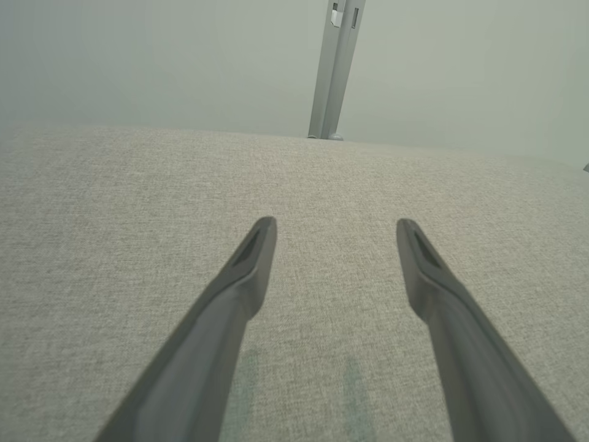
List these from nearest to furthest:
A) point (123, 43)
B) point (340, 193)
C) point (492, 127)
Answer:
point (340, 193) → point (123, 43) → point (492, 127)

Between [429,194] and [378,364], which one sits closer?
[378,364]

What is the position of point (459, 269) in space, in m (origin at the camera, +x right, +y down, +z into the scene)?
(0.115, 0.034, 0.198)

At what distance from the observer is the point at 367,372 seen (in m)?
0.141

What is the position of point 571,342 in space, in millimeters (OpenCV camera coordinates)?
(170, 76, 163)

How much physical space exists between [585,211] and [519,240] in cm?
16.4

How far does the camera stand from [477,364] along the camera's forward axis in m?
0.058

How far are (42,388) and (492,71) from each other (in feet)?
2.955

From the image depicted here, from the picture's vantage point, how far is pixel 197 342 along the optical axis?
0.216 ft

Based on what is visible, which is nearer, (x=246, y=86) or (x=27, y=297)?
(x=27, y=297)

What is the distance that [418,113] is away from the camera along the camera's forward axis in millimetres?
709

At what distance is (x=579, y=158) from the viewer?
35.14 inches

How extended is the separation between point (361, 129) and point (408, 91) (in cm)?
14.1

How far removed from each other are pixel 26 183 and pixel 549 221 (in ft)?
1.453

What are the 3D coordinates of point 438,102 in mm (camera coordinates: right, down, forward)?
(359, -295, 698)

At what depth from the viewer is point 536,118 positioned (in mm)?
765

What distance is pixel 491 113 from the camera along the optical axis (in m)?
0.736

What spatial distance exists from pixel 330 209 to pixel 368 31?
1.718 feet

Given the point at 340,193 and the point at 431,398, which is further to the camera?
the point at 340,193

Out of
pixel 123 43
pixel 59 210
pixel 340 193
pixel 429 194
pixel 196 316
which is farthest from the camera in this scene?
pixel 123 43

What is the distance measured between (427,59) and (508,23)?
7.89 inches

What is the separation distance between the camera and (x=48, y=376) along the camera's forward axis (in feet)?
0.417

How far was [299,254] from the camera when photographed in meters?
0.192
